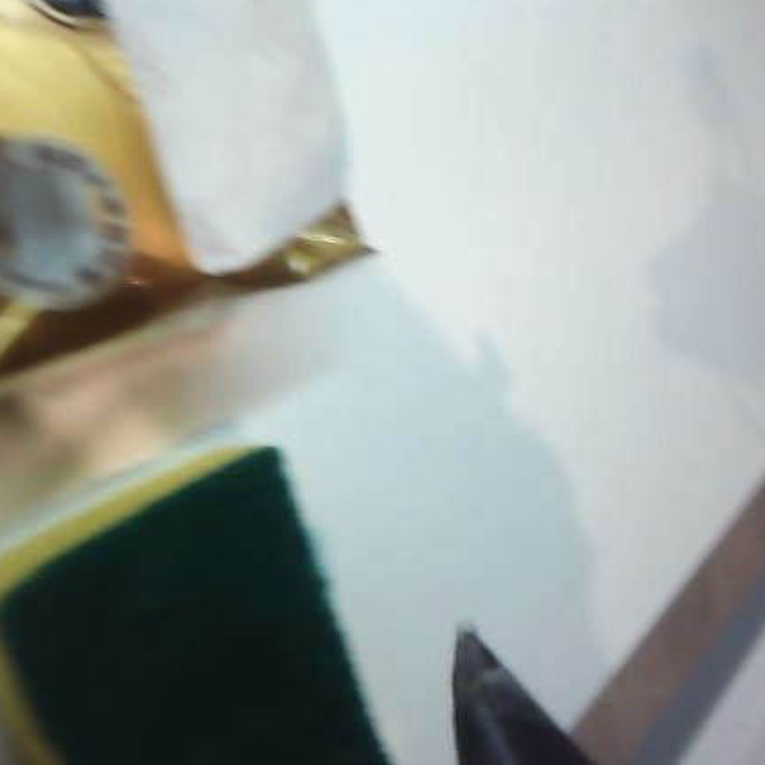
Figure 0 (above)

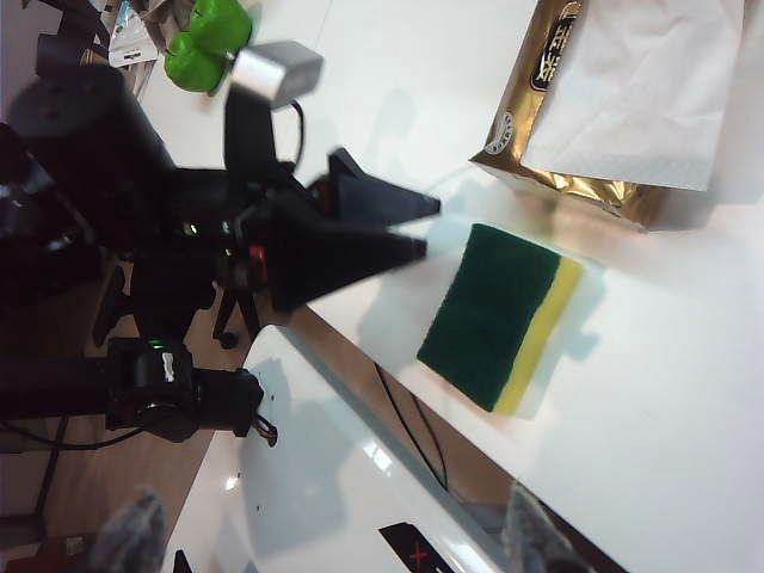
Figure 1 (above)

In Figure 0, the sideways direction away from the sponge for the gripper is right.
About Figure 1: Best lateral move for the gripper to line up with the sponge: right.
